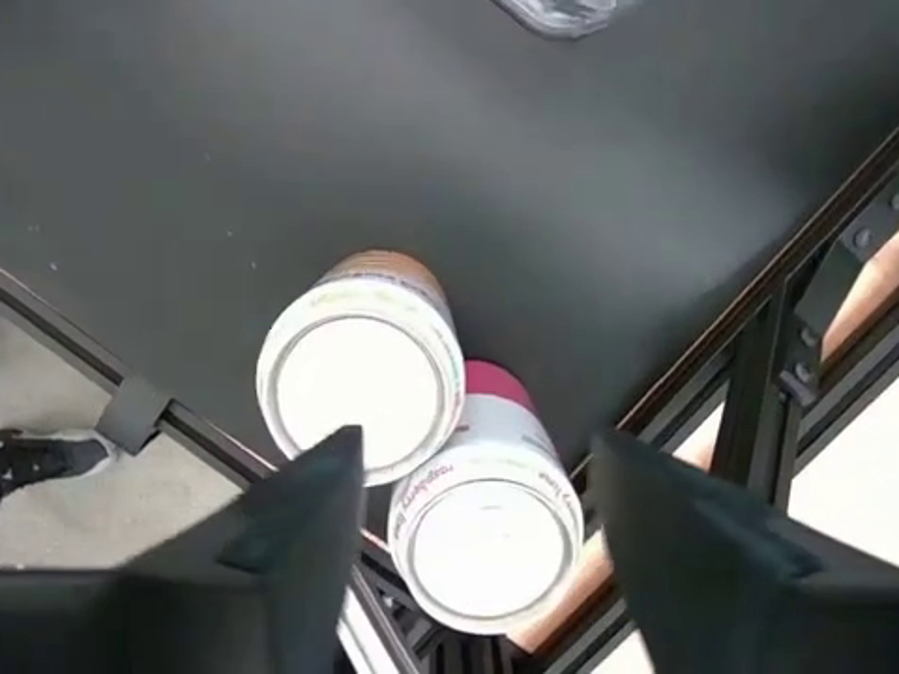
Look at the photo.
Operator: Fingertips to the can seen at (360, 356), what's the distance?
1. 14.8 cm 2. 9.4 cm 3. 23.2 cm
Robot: 2. 9.4 cm
